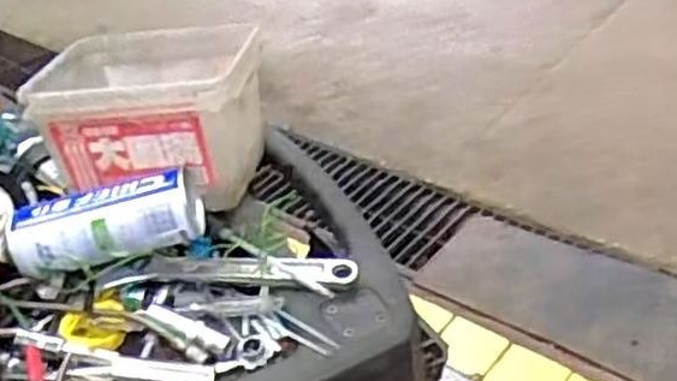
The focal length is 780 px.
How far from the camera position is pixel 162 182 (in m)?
0.67

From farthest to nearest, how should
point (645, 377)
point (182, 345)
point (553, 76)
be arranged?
point (553, 76) → point (645, 377) → point (182, 345)

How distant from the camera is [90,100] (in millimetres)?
679

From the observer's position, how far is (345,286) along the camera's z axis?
66.2 cm

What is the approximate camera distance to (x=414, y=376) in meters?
0.66

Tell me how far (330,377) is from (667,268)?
1704 mm

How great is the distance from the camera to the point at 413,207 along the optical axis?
238.8 cm

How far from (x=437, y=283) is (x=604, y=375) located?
469mm

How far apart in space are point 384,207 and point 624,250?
2.285ft

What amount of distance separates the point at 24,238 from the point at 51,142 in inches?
3.85

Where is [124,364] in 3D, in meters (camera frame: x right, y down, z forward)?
(-0.168, 0.137, 0.615)

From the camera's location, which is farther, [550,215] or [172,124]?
[550,215]

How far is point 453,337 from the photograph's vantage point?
6.158ft

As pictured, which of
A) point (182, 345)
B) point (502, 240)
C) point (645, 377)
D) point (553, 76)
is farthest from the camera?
point (553, 76)

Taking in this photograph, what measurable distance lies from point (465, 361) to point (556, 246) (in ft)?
1.69

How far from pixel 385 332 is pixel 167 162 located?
254 mm

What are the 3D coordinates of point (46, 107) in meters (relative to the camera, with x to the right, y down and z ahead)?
(-0.257, -0.073, 0.684)

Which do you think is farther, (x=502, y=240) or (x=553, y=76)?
(x=553, y=76)

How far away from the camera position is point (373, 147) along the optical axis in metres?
2.67

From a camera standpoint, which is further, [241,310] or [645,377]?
[645,377]

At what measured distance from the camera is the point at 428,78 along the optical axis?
293.3 centimetres

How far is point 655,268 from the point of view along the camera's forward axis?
2.07 meters

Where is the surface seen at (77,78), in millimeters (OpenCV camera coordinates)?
(-262, -112, 782)
